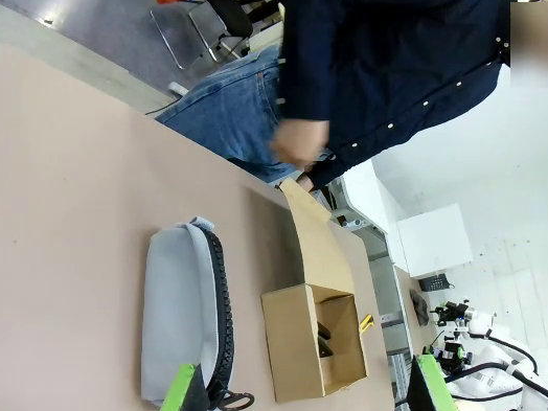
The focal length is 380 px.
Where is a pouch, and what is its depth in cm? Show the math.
Location: (180, 316)
Opposite edges: (143, 329), (231, 311)
Apparent size = √((231 - 143)² + (329 - 311)²) = 90 px
Physical size ≈ 9.8 cm
Depth = focal length × physical size / apparent size = 380 × 9.8 / 90 = 41.4 cm
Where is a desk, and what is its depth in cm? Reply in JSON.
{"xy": [61, 204], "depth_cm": 34.7}
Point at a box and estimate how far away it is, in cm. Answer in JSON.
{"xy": [290, 358], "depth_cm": 58.8}
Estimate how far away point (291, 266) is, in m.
0.76
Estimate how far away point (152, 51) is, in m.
1.87
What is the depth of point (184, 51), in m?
2.17
